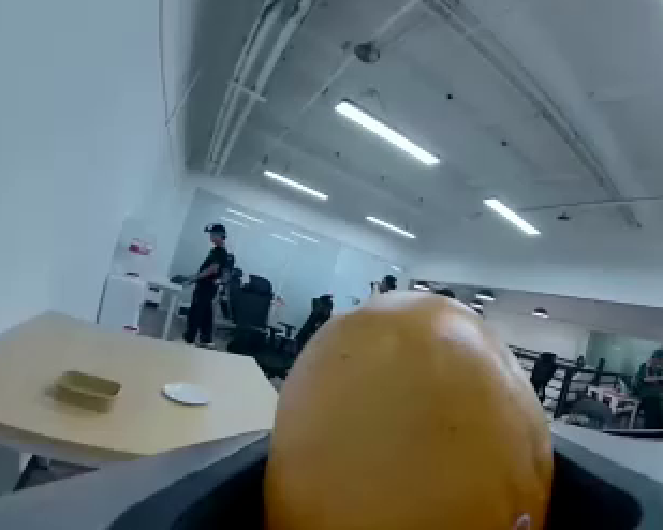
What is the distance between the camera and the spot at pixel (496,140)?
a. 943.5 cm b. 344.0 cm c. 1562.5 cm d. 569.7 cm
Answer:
b.
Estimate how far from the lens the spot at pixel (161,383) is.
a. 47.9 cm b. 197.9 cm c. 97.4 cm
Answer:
c.
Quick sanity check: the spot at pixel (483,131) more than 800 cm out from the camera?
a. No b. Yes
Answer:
a.
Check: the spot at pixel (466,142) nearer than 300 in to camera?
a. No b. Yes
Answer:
b.
